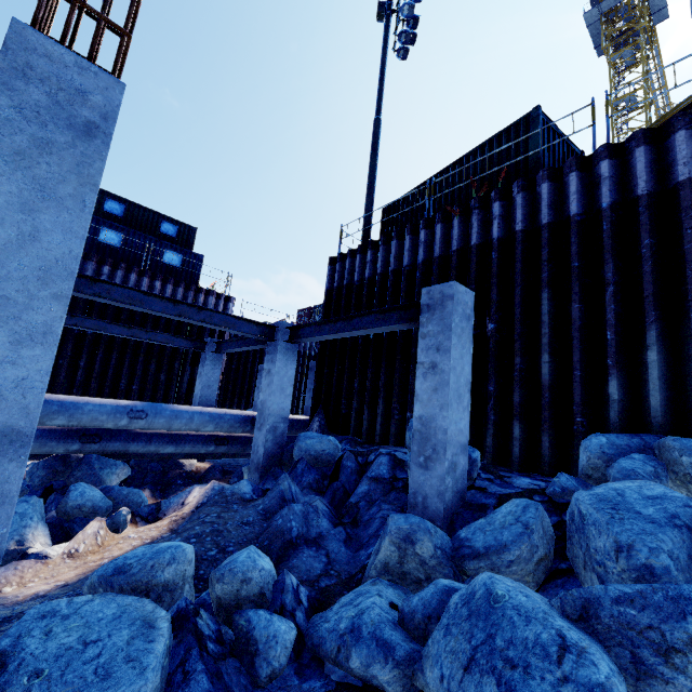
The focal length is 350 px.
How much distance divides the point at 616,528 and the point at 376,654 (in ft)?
7.16

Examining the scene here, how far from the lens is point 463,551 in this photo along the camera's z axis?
3.74 m

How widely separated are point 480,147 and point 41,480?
14.3 metres

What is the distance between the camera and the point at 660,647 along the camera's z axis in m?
1.84

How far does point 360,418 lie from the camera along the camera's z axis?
32.1 feet

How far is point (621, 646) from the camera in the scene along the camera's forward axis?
1.91m

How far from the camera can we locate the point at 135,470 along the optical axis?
416 inches

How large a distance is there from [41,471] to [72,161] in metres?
9.09

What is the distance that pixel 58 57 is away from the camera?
2.24 metres

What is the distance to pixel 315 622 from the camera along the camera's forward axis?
3.34 metres

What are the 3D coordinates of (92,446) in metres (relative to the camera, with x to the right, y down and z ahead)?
(-6.07, 2.40, 8.29)

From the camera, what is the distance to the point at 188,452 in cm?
985

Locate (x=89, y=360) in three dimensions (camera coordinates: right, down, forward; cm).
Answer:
(-1052, 60, 1418)

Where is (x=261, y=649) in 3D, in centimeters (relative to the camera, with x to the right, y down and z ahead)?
(-70, 250, 285)

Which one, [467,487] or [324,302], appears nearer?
[467,487]

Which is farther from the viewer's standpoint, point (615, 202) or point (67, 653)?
point (615, 202)

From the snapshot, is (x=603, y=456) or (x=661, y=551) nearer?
(x=661, y=551)

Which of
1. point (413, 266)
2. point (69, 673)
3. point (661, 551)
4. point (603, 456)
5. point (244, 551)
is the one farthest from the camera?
point (413, 266)

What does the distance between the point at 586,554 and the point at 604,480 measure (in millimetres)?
2156

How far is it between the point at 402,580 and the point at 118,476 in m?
8.22

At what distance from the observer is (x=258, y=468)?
27.6 feet

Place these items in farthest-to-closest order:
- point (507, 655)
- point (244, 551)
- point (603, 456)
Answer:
point (603, 456), point (244, 551), point (507, 655)

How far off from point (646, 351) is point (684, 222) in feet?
6.81
